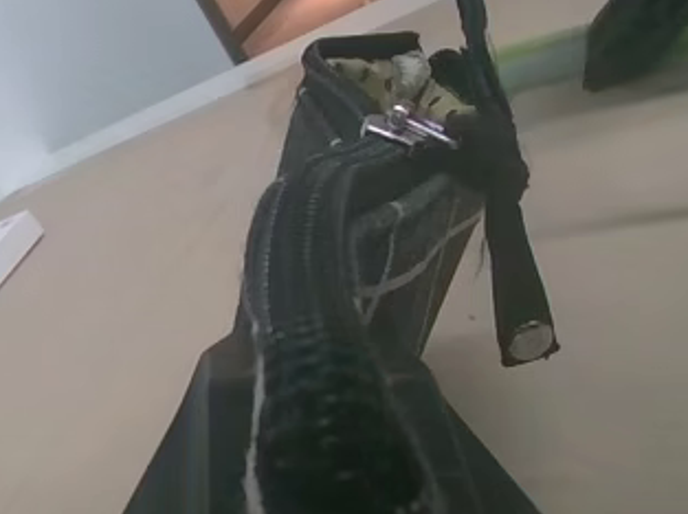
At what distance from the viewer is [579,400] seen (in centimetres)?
21.3

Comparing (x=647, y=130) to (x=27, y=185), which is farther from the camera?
(x=27, y=185)

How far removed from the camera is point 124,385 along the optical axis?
1.131ft

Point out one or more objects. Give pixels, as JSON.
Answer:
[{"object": "black zip cord", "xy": [491, 198]}]

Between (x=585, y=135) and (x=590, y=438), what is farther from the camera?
(x=585, y=135)

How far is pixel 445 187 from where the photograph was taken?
4.51 inches

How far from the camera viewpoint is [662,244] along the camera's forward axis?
25.0cm

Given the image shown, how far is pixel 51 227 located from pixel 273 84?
19.8cm

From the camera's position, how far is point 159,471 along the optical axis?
0.233 ft

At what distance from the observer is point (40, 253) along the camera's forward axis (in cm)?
58.7

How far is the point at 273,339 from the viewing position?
0.225ft

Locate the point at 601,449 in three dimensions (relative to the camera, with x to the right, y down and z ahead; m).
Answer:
(0.056, 0.042, 0.197)

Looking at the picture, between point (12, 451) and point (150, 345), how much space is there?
0.073 m

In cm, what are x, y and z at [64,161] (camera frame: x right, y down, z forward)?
(-27.7, -9.6, 84.6)

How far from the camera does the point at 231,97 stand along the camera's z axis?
0.703 metres

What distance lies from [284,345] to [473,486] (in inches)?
0.74

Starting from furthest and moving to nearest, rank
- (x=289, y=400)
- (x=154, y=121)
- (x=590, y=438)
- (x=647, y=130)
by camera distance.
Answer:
(x=154, y=121) → (x=647, y=130) → (x=590, y=438) → (x=289, y=400)

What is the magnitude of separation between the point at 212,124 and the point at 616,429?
502 mm
